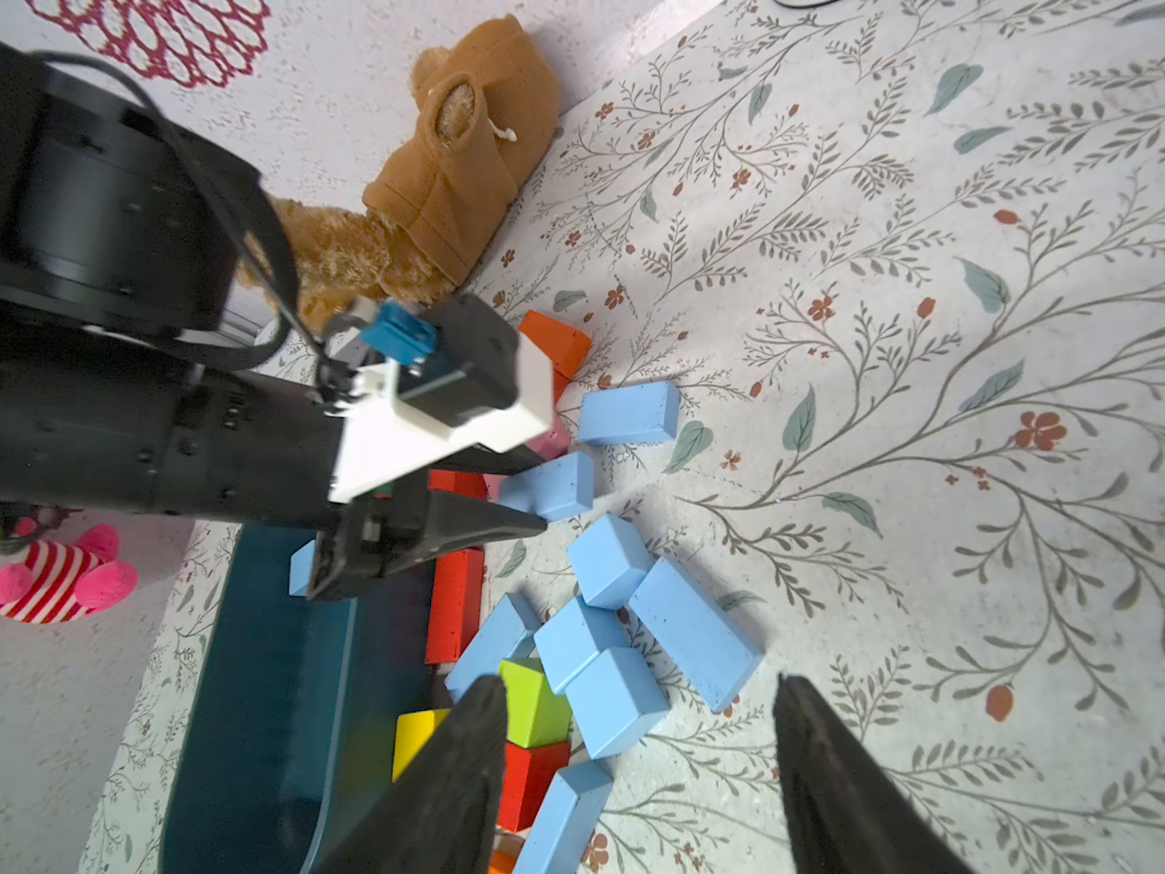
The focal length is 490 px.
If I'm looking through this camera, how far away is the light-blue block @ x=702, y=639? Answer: 21.6 centimeters
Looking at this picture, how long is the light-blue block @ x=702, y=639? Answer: 6.1 centimeters
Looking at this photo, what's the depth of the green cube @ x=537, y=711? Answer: 23.1 centimeters
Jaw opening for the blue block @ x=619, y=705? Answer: 3.9 centimeters
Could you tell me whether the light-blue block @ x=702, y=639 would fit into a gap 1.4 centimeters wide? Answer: no
